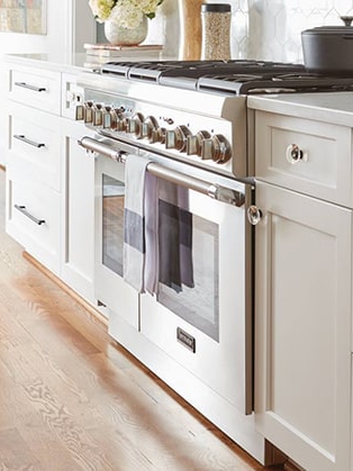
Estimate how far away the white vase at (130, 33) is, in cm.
417.2
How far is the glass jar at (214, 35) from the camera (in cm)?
356.8
